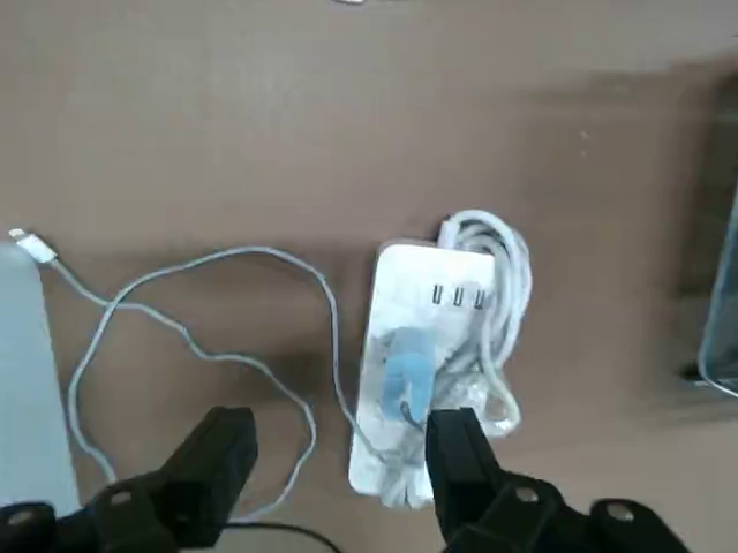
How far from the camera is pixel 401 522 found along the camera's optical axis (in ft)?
1.219

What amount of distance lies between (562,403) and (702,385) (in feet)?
0.515

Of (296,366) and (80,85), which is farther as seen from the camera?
(296,366)

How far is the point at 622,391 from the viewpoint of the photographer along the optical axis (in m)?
0.397

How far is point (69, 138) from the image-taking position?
0.241m

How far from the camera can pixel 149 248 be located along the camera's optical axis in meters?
0.266

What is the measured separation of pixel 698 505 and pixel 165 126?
1.989 feet

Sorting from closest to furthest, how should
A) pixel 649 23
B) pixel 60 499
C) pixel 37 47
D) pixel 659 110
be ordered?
pixel 37 47 < pixel 60 499 < pixel 649 23 < pixel 659 110

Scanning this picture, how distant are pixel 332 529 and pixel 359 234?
9.40 inches

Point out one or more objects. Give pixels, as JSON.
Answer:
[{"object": "shorter bundled-cord strip", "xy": [434, 307]}]

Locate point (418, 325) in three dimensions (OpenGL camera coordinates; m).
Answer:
(0.029, -0.028, -0.287)

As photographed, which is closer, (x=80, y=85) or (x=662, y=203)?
(x=80, y=85)

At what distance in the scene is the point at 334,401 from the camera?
325mm

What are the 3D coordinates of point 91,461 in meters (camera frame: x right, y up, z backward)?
(-0.185, -0.119, -0.290)

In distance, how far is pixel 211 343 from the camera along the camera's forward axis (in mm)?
290

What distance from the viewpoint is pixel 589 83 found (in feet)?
1.020

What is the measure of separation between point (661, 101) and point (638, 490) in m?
0.362

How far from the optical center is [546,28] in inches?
11.52
